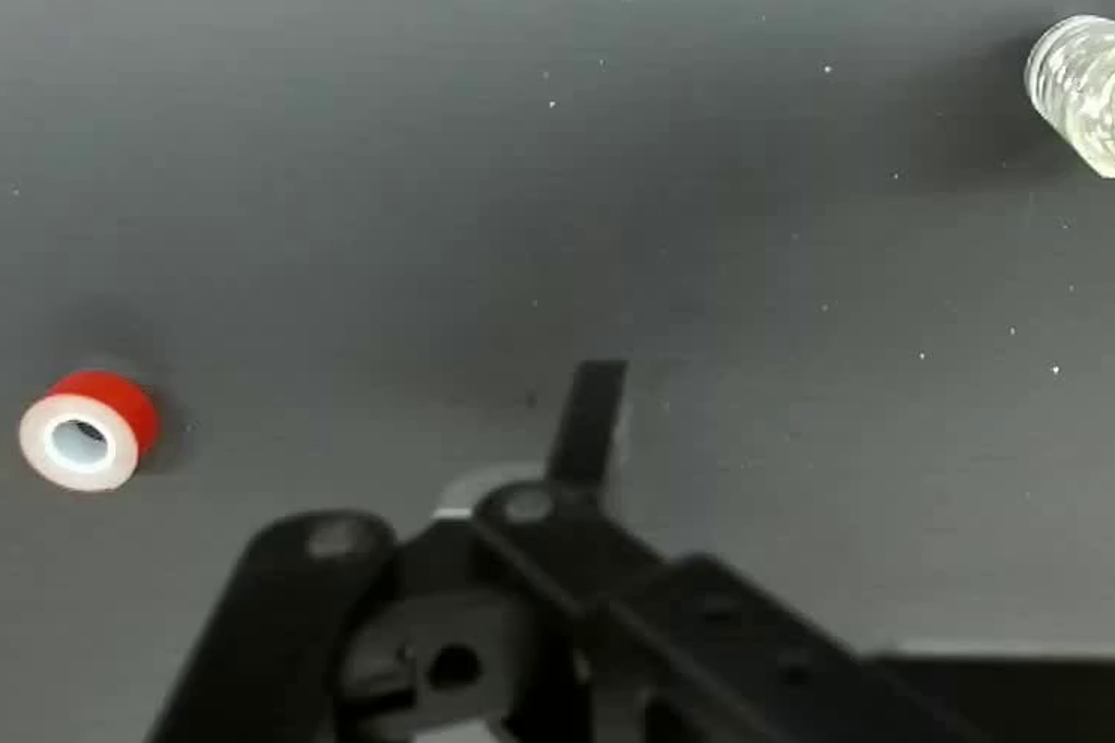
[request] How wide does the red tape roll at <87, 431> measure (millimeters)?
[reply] Best guess: 58 mm.
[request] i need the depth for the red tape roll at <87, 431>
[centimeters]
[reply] Estimated at 51.3 cm.
